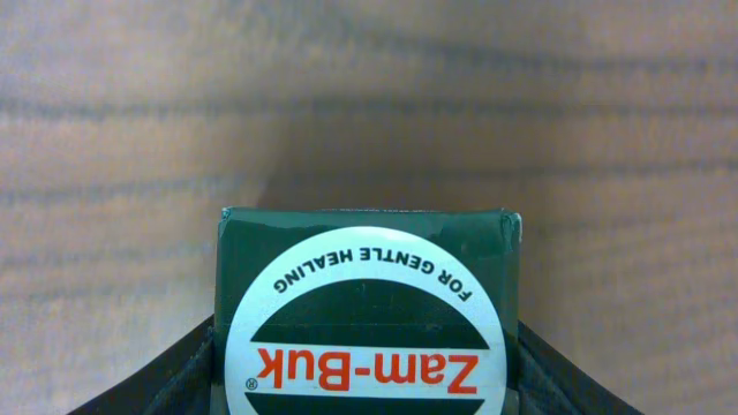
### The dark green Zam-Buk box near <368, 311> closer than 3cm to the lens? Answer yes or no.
No.

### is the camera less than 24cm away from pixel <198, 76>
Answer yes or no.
Yes.

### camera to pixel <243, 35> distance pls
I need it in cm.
Depth: 10.0cm.

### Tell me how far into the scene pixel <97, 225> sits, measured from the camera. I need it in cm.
Looks like 10.0cm.

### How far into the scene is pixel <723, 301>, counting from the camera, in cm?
Roughly 10.1cm.

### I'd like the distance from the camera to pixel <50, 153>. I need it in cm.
Estimated at 10.0cm.

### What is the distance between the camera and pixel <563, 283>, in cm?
About 10.1cm from the camera.

